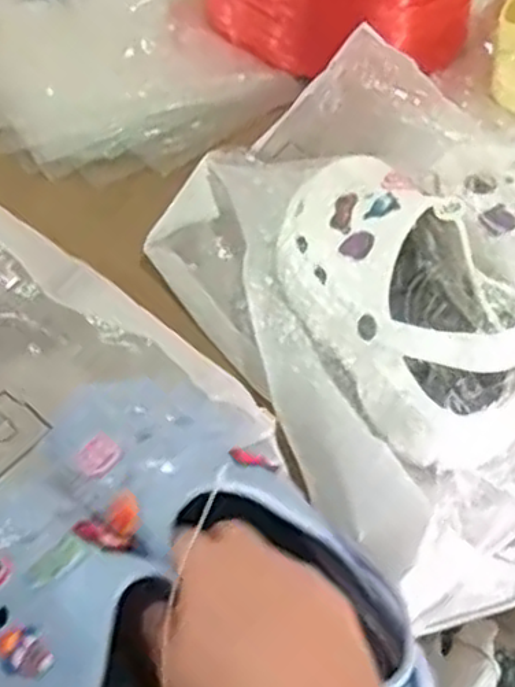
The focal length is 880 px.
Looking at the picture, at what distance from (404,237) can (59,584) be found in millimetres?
294

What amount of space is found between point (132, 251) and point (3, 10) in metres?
0.307

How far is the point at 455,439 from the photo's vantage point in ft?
1.803

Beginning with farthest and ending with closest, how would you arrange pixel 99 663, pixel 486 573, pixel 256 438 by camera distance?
pixel 486 573
pixel 256 438
pixel 99 663

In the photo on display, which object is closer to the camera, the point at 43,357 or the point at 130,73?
the point at 43,357

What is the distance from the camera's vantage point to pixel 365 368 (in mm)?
547

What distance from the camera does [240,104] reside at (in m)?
0.796

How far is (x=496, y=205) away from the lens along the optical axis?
23.90 inches

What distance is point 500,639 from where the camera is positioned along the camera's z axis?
66.0 centimetres

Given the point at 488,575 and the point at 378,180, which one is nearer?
the point at 488,575

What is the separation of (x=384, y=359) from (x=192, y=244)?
212 millimetres

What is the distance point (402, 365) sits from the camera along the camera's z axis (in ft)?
1.772

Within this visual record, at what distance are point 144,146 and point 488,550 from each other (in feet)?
1.491

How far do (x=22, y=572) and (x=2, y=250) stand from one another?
0.837 feet

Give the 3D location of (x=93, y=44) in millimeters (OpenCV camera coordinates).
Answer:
(-146, -265, 765)

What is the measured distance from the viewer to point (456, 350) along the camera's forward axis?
52.6 centimetres

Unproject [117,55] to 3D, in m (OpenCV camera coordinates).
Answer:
(-0.124, -0.253, 0.759)

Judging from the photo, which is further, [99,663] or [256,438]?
[256,438]

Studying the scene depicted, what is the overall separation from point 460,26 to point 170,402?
0.544 m

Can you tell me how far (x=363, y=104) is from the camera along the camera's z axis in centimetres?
71.4

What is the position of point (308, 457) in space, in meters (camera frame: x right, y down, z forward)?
(0.033, 0.072, 0.574)

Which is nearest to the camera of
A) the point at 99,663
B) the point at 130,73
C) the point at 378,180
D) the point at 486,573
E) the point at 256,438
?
the point at 99,663

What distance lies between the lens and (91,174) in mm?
749
